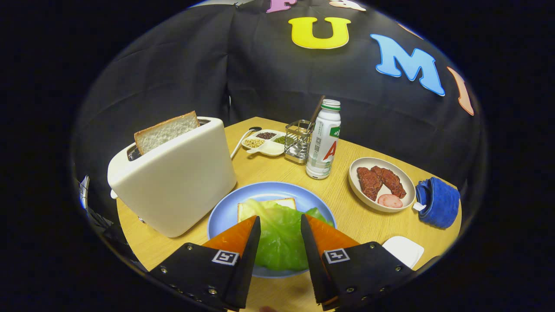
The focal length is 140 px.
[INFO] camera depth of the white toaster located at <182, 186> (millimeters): 171
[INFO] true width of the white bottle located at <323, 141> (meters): 0.056
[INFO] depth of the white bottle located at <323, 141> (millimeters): 282
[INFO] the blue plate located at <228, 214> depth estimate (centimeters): 22.9
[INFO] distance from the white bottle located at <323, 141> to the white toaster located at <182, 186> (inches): 10.8
